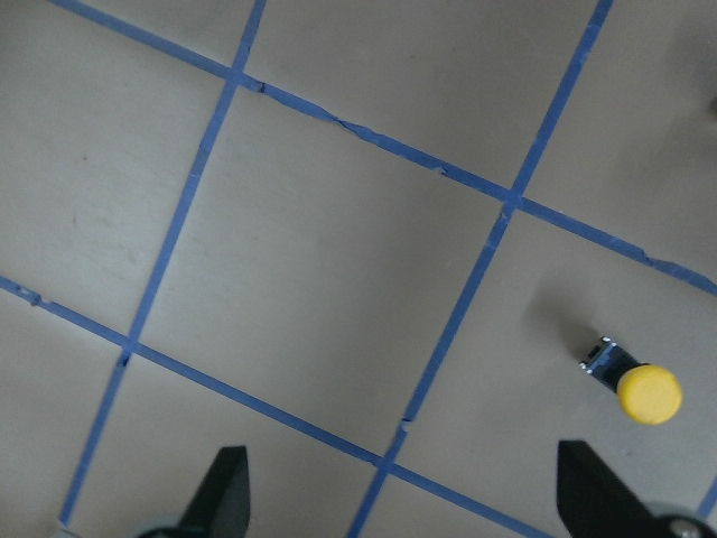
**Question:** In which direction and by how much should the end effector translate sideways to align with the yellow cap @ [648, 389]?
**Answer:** 168mm right.

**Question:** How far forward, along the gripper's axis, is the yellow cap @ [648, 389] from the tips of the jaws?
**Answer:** Approximately 166mm.

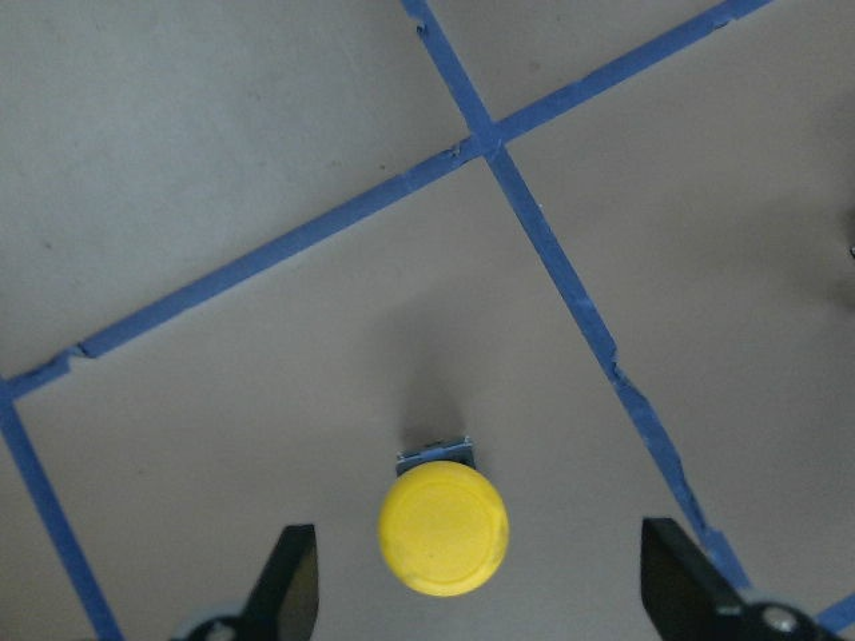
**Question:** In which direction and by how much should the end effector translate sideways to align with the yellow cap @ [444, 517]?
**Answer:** 8mm left.

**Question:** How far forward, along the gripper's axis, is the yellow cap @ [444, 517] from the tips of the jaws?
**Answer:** Approximately 26mm.

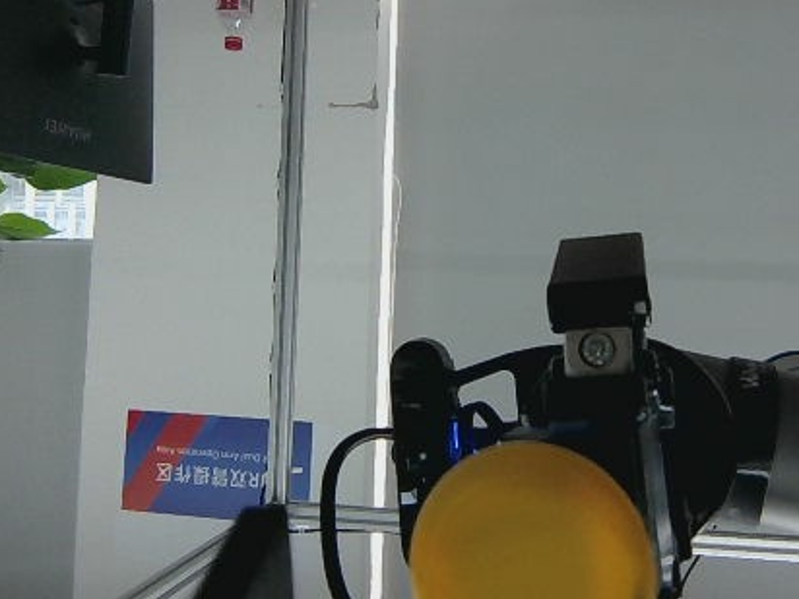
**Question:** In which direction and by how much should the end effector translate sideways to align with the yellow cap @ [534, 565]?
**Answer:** 6mm left.

